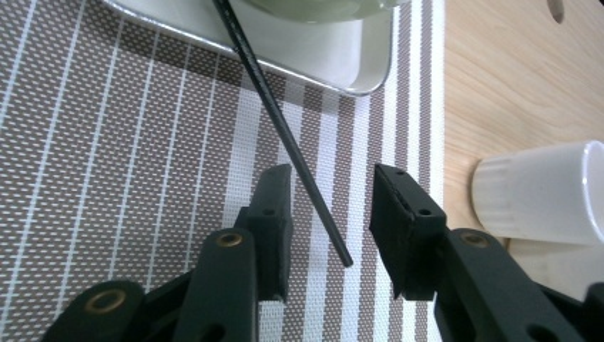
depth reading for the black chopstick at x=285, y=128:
0.125 m
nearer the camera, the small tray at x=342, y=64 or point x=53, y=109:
point x=53, y=109
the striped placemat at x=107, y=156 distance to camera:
0.112 m
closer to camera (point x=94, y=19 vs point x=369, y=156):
point x=94, y=19
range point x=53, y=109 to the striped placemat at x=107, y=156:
0.023 m
